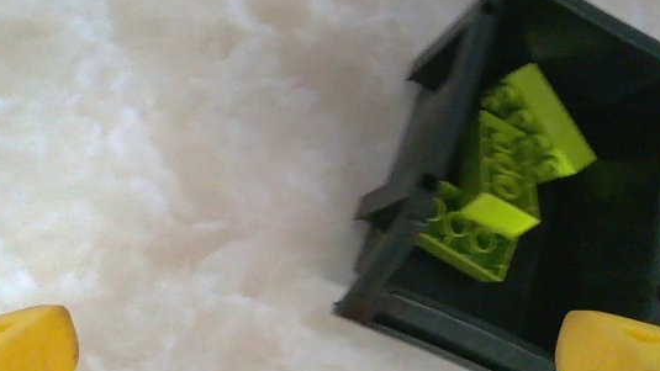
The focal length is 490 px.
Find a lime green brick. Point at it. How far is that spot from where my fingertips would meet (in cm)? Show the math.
Where the fingertips would meet: at (316, 333), depth ≈ 9.4 cm
Lime green brick: at (522, 100), depth ≈ 26.9 cm
Forward = object depth - fingertip depth = 26.9 - 9.4 = 17.5 cm
Right of the fingertips ≈ 11.6 cm
Down from the fingertips ≈ -6.6 cm
Distance = √(forward² + right² + down²) = √(17.5² + 11.6² + (-6.6)²) = 22.0 cm
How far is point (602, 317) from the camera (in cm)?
8.5
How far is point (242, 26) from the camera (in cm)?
27.5
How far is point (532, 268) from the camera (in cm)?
27.3
